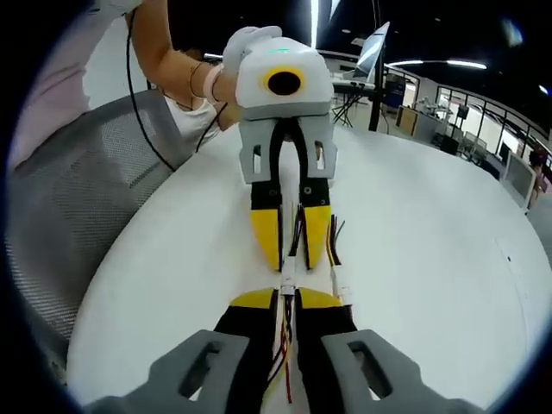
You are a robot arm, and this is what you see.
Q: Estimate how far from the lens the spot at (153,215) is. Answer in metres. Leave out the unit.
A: 0.192
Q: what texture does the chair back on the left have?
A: It has a grey woven mesh texture.
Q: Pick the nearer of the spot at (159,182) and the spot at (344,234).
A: spot at (344,234)
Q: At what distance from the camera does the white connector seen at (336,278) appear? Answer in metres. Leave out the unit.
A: 0.134
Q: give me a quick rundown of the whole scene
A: Fisheye view over a white table in an open office-like room, with a mesh chair on the left. A gloved hand holds a white and grey gripper with yellow-tipped fingers, facing the camera's own yellow-tipped gripper. Small white connectors with coloured wires sit between and beside the fingers.
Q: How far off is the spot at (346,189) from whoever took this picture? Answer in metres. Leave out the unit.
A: 0.238
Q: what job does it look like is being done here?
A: Handling wire connectors with two grippers
